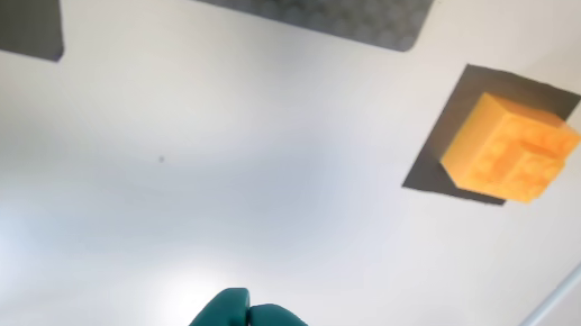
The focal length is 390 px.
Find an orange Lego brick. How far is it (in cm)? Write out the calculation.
Position in the image: (511, 147)
Opposite edges: (482, 193), (536, 109)
Size in pixels = √((536 - 482)² + (193 - 109)²) = 100 px
Actual size ≈ 3.4 cm
Depth = focal length × actual size / size in pixels = 390 × 3.4 / 100 = 13.3 cm
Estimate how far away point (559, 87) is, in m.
0.14
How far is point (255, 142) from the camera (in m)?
0.15
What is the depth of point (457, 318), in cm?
21.9
